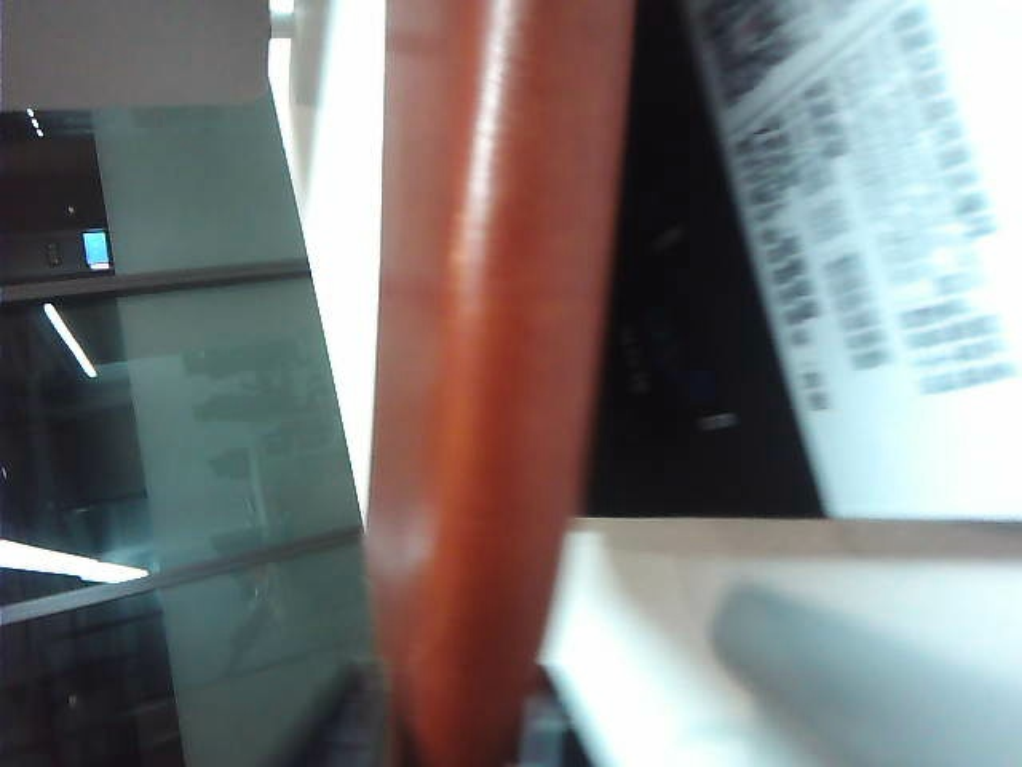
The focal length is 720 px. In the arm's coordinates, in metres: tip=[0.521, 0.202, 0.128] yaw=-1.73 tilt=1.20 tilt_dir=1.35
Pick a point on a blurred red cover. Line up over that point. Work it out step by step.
Blurred red cover: at (494, 368)
Spot straight below the gripper: (459, 661)
Offset right in the picture ≈ -0.016 m (measured parallel to the ground, though from here the point appears right of the landing spot)
Offset up in the picture ≈ 0.034 m
Picture right, in the arm's axes = (cos(yaw), sin(yaw)) = (cos(-1.73), sin(-1.73)) = (-0.159, -0.987)
Picture up, in the arm's axes = (-sin(yaw), cos(yaw)) = (0.987, -0.159)
Move = offset right * picture right + offset up * picture up = -0.016 * (-0.159, -0.987) + 0.034 * (0.987, -0.159) = (0.036, 0.010) m
New position = tip + move = (0.521, 0.202) + (0.036, 0.010) = (0.557, 0.212) m
Length of the move = sqrt(0.036^2 + 0.010^2) = 0.037 m
Lined up to begin with (within 0.02 m)? 0.037 >= 0.02, so no
